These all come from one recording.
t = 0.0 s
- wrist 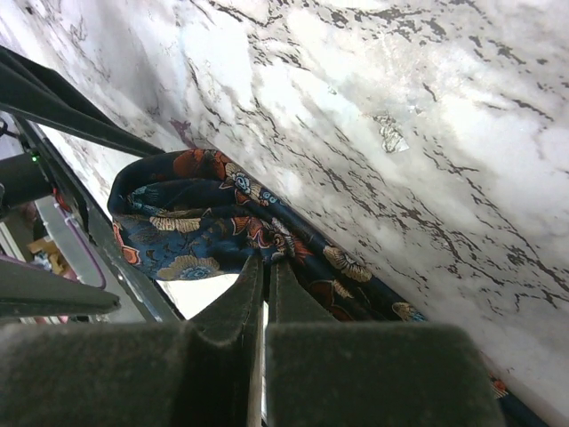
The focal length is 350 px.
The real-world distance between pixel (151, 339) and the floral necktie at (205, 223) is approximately 9.9 centimeters.
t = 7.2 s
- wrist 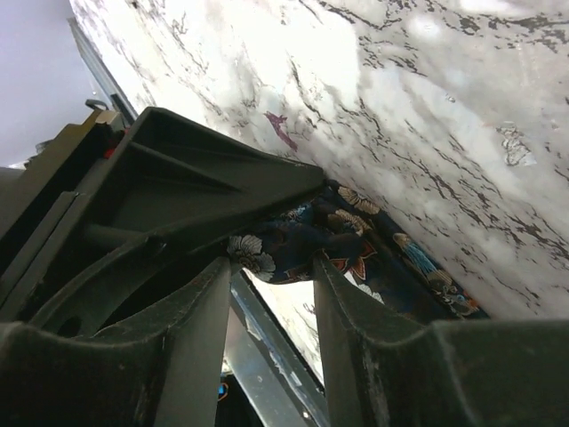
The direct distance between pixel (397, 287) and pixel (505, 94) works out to 7.9 centimeters.
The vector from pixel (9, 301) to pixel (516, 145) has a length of 13.3 centimeters.
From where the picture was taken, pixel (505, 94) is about 8.3 centimeters away.
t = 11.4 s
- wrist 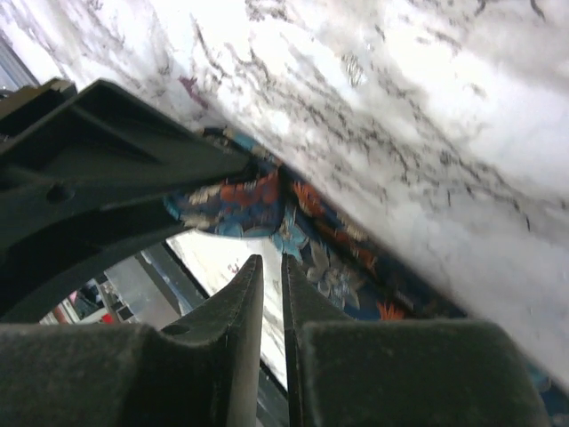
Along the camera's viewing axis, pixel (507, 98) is 9.0 centimeters out.
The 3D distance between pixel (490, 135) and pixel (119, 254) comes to 16.2 centimeters.
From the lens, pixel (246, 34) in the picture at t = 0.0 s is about 11.3 centimeters away.
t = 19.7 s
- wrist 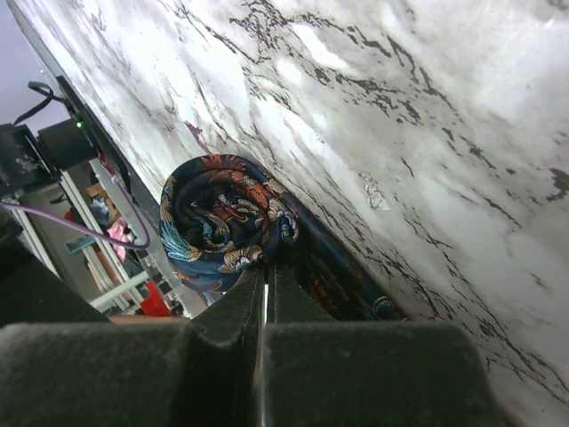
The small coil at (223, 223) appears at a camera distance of 13.1 centimeters.
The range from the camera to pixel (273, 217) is 12.8 centimeters.
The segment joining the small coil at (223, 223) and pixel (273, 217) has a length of 1.9 centimeters.
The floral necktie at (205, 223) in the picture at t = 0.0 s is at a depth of 13.0 centimeters.
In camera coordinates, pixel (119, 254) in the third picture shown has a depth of 17.0 centimeters.
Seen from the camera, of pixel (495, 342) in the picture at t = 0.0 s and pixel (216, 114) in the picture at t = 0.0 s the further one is pixel (216, 114) in the picture at t = 0.0 s.
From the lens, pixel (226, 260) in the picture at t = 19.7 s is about 12.2 centimeters away.
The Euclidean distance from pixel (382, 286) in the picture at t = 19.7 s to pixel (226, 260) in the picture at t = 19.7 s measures 5.3 centimeters.
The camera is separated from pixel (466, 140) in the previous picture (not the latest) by 10.2 centimeters.
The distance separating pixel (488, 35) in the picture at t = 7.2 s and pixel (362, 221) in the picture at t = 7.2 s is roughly 8.0 centimeters.
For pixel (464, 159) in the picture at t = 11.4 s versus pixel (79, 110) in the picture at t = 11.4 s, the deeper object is pixel (79, 110) in the picture at t = 11.4 s.
